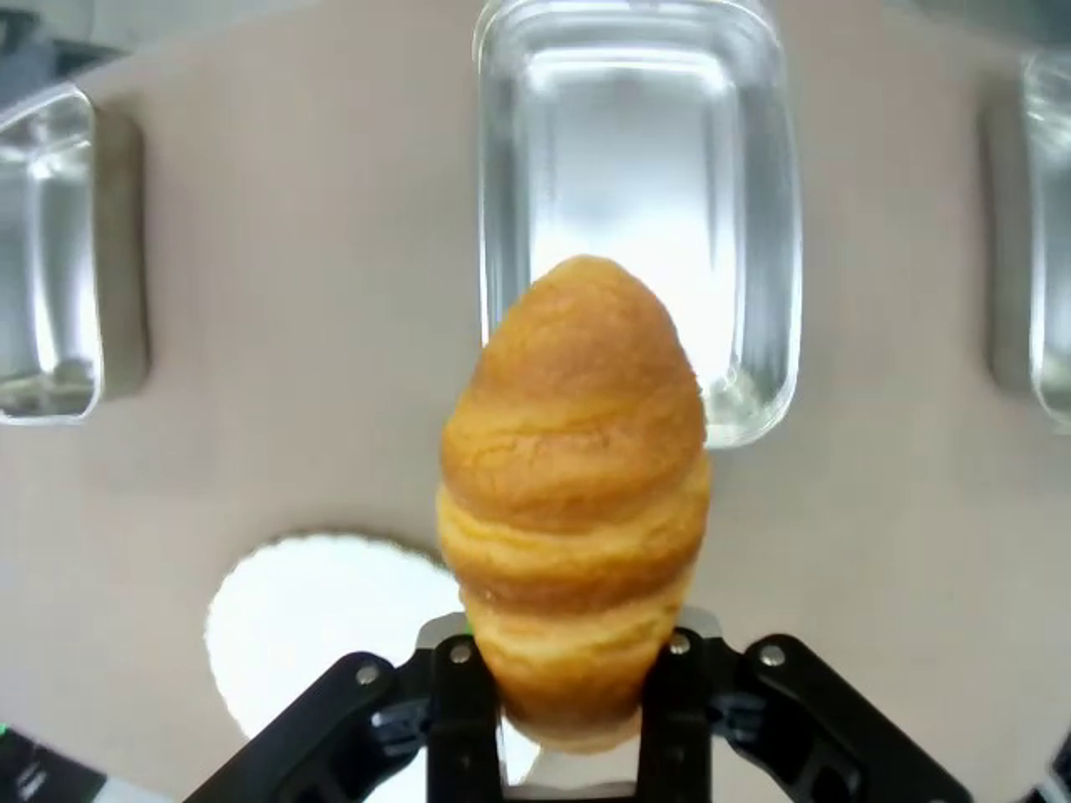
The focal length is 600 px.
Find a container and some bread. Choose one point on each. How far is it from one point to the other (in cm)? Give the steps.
Container: at (628, 149), depth ~ 26.6 cm
Bread: at (573, 452), depth ~ 8.7 cm
Gap across the image ~ 13.7 cm
Depth gap = 26.6 - 8.7 = 17.9 cm
Total distance = sqrt(gap across the image**2 + depth gap**2) = sqrt(13.7**2 + 17.9**2) = 22.5 cm
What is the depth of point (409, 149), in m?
0.27
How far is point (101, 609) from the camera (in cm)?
35.8
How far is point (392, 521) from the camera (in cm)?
31.8
